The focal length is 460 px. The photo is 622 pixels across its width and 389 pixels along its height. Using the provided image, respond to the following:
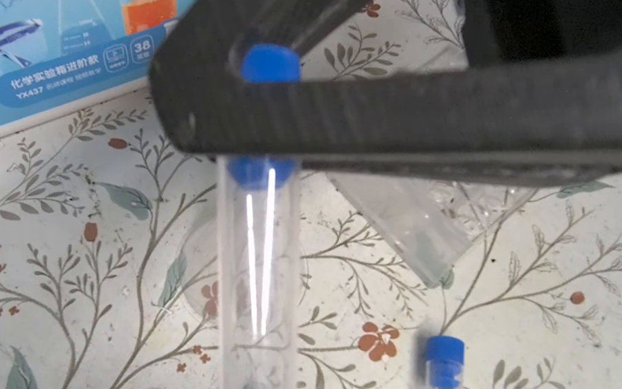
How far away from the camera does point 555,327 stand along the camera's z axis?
0.23 metres

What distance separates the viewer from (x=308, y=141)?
0.232ft

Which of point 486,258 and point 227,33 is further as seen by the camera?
point 486,258

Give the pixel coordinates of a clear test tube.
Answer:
(254, 327)

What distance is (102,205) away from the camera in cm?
22.2

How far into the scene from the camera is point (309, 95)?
0.07 m

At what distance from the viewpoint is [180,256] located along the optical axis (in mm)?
215

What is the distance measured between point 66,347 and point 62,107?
0.11m

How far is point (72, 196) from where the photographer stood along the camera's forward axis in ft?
0.73

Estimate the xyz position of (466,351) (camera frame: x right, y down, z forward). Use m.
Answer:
(0.070, 0.068, 0.215)

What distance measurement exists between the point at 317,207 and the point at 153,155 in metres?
0.09

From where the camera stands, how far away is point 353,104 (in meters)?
0.07

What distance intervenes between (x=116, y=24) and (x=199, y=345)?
5.48 inches

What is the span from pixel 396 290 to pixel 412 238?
2.7 cm

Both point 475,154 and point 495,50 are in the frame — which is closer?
point 475,154

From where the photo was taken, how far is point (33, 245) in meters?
0.20

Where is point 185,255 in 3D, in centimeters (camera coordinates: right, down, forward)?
(-6.0, 2.7, 21.5)
